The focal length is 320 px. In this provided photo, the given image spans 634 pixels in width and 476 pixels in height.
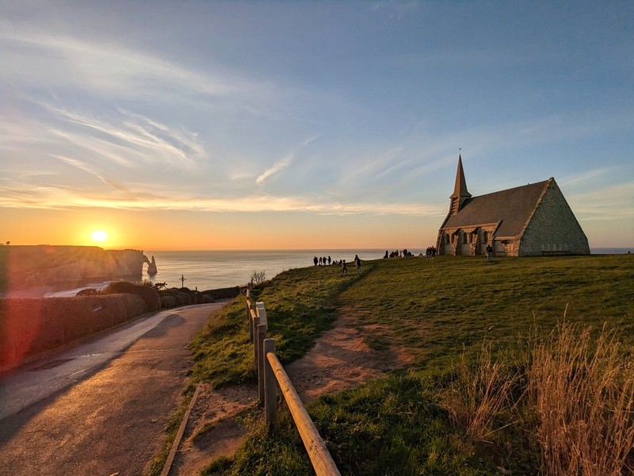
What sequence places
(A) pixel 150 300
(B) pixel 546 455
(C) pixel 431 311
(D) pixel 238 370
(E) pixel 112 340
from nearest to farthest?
(B) pixel 546 455 < (D) pixel 238 370 < (C) pixel 431 311 < (E) pixel 112 340 < (A) pixel 150 300

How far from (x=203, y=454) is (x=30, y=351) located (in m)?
13.8

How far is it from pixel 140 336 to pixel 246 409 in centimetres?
1247

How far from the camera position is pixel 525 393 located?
5523mm

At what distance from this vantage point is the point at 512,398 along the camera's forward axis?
5.62 metres

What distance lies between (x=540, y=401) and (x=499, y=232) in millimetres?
37345

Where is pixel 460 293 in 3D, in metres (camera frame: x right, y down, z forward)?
(7.55, 2.91, 16.77)

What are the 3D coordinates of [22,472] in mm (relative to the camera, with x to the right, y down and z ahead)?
(-5036, 4006, 5438)

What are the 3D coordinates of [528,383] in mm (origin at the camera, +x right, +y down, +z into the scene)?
(3978, 2729, 5965)

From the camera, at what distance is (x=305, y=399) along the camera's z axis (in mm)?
6680

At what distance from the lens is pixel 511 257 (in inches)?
1331

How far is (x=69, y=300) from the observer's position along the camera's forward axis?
57.8 feet

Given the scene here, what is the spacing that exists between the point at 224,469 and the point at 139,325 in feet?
63.5

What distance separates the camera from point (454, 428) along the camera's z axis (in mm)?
4863

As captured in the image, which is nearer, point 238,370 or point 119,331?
point 238,370

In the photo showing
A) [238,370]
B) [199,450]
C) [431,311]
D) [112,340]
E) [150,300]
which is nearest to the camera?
[199,450]

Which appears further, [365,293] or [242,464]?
[365,293]

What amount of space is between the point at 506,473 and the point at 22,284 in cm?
9284

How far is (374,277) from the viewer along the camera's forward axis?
28.3 meters

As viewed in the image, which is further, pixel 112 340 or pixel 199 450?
pixel 112 340

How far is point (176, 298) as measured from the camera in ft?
122

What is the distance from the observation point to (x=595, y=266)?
20.9 meters

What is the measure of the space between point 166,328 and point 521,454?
18.2 m
